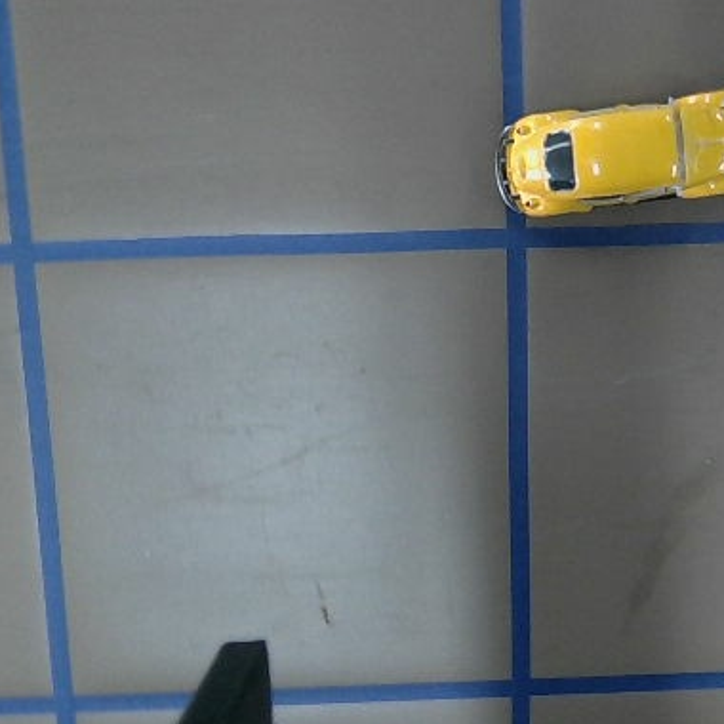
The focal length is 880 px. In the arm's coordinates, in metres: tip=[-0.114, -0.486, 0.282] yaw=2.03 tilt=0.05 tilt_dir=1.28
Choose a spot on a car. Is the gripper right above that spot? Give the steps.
Car: pixel (690, 145)
Going straight down, the gripper lands at: (481, 372)
Error right in the picture ≈ 0.094 m
Error up in the picture ≈ 0.111 m
Picture right, in the arm's axes = (cos(yaw), sin(yaw)) = (cos(2.03), sin(2.03)) = (-0.443, 0.896)
Picture up, in the arm's axes = (-sin(yaw), cos(yaw)) = (-0.896, -0.443)
Move = error right · picture right + error up · picture up = 0.094 · (-0.443, 0.896) + 0.111 · (-0.896, -0.443) = (-0.141, 0.035) m
Target = tip + move = (-0.114, -0.486) + (-0.141, 0.035) = (-0.255, -0.451) m
Distance to move = √((-0.141)² + 0.035²) = 0.145 m
Lined up (within 0.02 m)? 0.145 ≥ 0.02, so no
